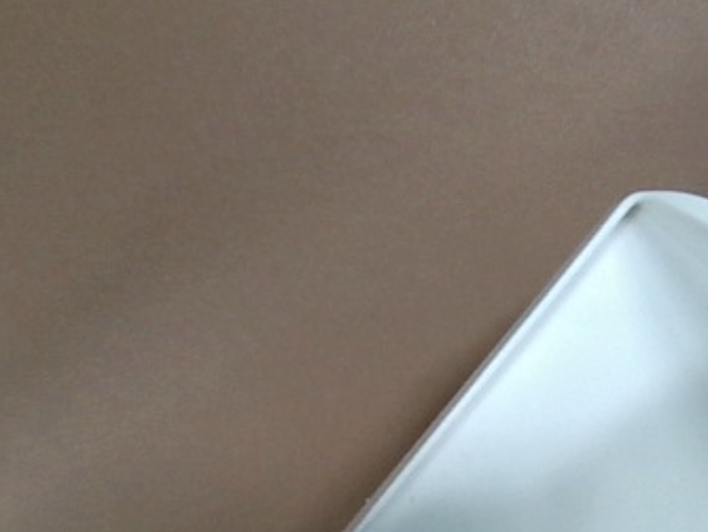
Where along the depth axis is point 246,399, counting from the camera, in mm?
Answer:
Looks like 244 mm.
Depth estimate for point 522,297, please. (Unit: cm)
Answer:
Maybe 23.6 cm.
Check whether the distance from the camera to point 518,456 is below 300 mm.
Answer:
yes
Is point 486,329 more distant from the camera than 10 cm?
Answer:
yes
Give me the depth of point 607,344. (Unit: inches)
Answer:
Looks like 7.2 in.
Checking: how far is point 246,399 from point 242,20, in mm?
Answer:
110 mm or so.
